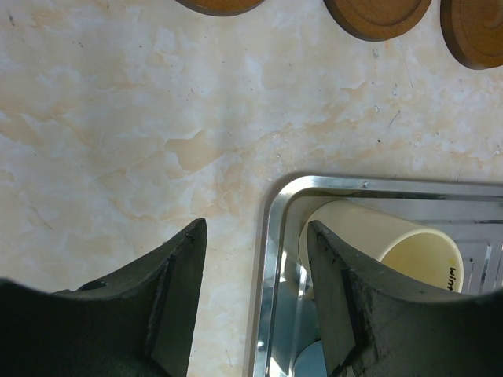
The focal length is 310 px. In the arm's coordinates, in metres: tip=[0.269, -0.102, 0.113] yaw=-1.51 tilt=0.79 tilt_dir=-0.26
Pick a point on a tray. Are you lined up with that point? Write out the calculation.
Tray: pixel (465, 211)
Going straight down, the gripper lands at: (220, 197)
Offset right in the image ≈ 0.267 m
Offset up in the image ≈ -0.030 m
Image right, in the arm's axes = (cos(yaw), sin(yaw)) = (cos(-1.51), sin(-1.51)) = (0.061, -0.998)
Image up, in the arm's axes = (-sin(yaw), cos(yaw)) = (0.998, 0.061)
Move = offset right · image right + offset up · image up = 0.267 · (0.061, -0.998) + (-0.030) · (0.998, 0.061) = (-0.014, -0.268) m
New position = tip + move = (0.269, -0.102) + (-0.014, -0.268) = (0.255, -0.370) m
Distance to move = √((-0.014)² + (-0.268)²) = 0.268 m
Lined up (within 0.02 m)? 0.268 ≥ 0.02, so no
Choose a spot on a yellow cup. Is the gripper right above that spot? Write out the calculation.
Yellow cup: pixel (411, 247)
Going straight down, the gripper lands at: (220, 197)
Offset right in the image ≈ 0.133 m
Offset up in the image ≈ -0.036 m
Image right, in the arm's axes = (cos(yaw), sin(yaw)) = (cos(-1.51), sin(-1.51)) = (0.061, -0.998)
Image up, in the arm's axes = (-sin(yaw), cos(yaw)) = (0.998, 0.061)
Move = offset right · image right + offset up · image up = 0.133 · (0.061, -0.998) + (-0.036) · (0.998, 0.061) = (-0.028, -0.135) m
New position = tip + move = (0.269, -0.102) + (-0.028, -0.135) = (0.241, -0.237) m
Distance to move = √((-0.028)² + (-0.135)²) = 0.138 m
Lined up (within 0.02 m)? 0.138 ≥ 0.02, so no
